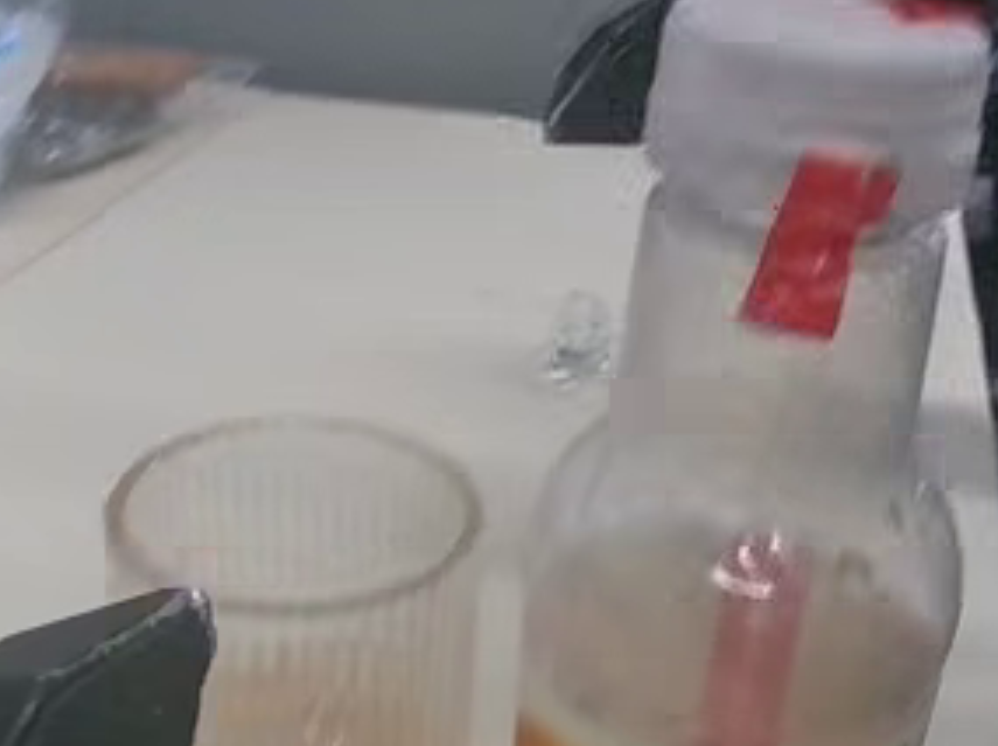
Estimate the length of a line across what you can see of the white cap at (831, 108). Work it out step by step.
Physical size ~ 3.9 cm
Edges: (655, 86), (978, 127)
Size in the image = sqrt((978 - 655)**2 + (127 - 86)**2) = 326 px
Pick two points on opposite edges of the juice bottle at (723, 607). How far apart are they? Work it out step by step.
Physical size ~ 5.9 cm
Edges: (531, 590), (953, 629)
Size in the image = sqrt((953 - 531)**2 + (629 - 590)**2) = 424 px
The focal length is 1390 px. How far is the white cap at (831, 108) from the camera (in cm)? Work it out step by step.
Depth = focal length * physical size / size in the image = 1390 * 3.9 / 326 = 16.6 cm
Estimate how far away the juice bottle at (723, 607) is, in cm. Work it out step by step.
Depth = focal length * physical size / size in the image = 1390 * 5.9 / 424 = 19.3 cm
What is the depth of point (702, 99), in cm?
16.3
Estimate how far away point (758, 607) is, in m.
0.18
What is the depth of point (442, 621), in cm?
24.5
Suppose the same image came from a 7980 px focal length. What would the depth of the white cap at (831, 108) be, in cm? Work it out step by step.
Depth = focal length * physical size / size in the image = 7980 * 3.9 / 326 = 95.5 cm
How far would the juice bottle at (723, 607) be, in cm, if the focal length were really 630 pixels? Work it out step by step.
Depth = focal length * physical size / size in the image = 630 * 5.9 / 424 = 8.8 cm
